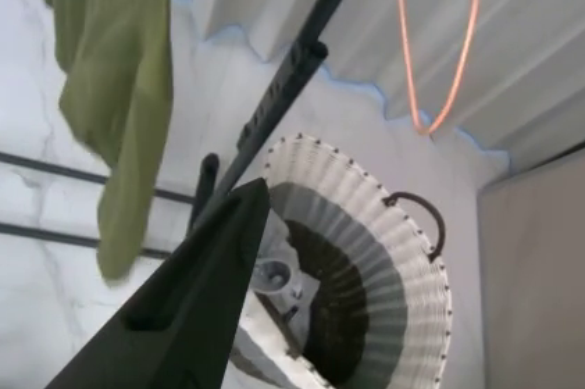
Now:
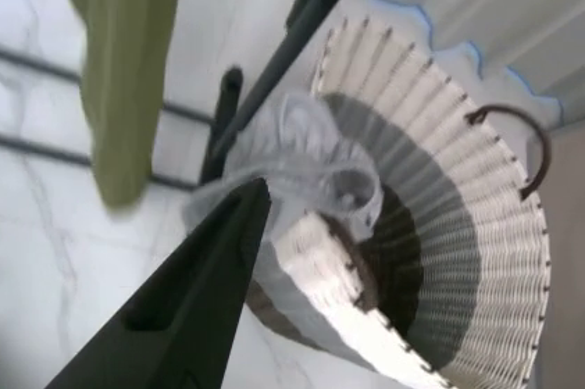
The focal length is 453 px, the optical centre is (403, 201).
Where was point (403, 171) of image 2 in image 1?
[346, 238]
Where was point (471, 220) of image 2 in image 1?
[399, 276]
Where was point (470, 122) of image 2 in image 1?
[386, 205]
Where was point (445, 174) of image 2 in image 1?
[377, 240]
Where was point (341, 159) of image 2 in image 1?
[271, 250]
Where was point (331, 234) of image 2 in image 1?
[264, 305]
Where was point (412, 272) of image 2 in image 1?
[360, 318]
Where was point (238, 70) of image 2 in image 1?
[214, 156]
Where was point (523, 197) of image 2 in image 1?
[431, 261]
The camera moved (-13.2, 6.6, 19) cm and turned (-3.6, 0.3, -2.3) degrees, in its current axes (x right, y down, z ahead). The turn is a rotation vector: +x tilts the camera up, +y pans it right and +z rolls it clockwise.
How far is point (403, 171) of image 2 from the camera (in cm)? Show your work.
In image 1: (346, 238)
Lens distortion: small
With the camera's turn undone = (346, 238) rotated by (3.6, -0.3, 2.3) degrees = (343, 207)
Disparity in x = 343 - 403 = -60 px
Pixels from centre = 343 - 403 = -60 px
Depth = (focal length · move right - pixels from centre · move ahead) / disparity = (453 · (-13.2) - (-60) · 19) / (-60) = (-5979.6 - (-1140)) / (-60) = -4839.6 / (-60) = 80.7 cm
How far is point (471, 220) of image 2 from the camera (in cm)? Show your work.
In image 1: (399, 276)
Lens distortion: small
With the camera's turn undone = (399, 276) rotated by (3.6, -0.3, 2.3) degrees = (394, 247)
Disparity in x = 394 - 471 = -77 px
Pixels from centre = 394 - 403 = -9 px
Depth = (focal length · move right - pixels from centre · move ahead) / disparity = (453 · (-13.2) - (-9) · 19) / (-77) = (-5979.6 - (-171)) / (-77) = -5808.6 / (-77) = 75.4 cm
